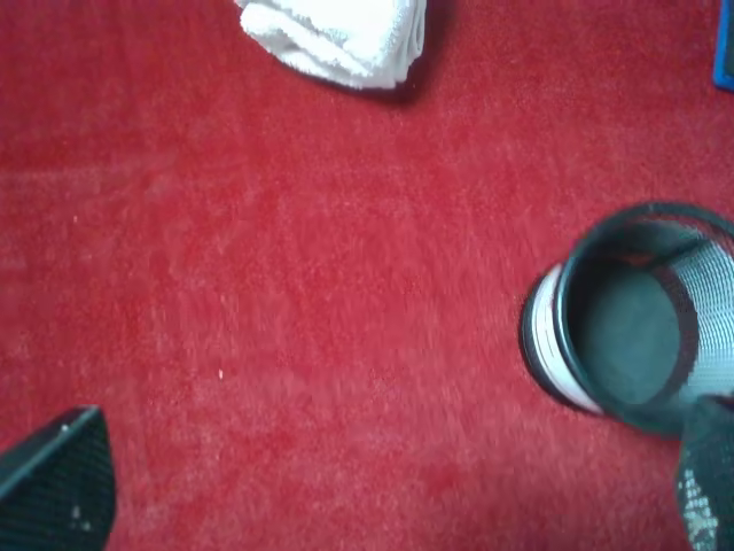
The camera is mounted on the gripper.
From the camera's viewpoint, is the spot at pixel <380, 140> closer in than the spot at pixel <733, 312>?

no

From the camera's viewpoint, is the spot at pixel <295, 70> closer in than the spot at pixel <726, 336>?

no

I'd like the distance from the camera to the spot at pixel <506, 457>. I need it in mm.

333

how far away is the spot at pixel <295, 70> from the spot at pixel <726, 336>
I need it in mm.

254

